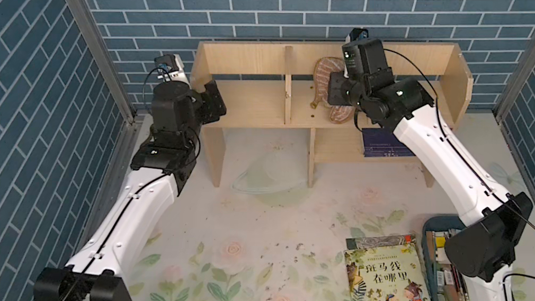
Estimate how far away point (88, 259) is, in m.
0.449
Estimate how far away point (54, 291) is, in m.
0.420
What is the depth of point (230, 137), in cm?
116.0
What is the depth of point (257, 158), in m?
1.105
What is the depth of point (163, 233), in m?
0.969
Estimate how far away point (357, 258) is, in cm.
91.5
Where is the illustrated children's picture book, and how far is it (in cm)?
(392, 300), 85.0 cm
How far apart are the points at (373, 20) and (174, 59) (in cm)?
55.5
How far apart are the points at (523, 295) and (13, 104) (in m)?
1.143
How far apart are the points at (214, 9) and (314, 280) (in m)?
0.711
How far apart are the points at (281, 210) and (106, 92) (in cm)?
62.9
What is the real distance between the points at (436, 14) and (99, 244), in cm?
92.8
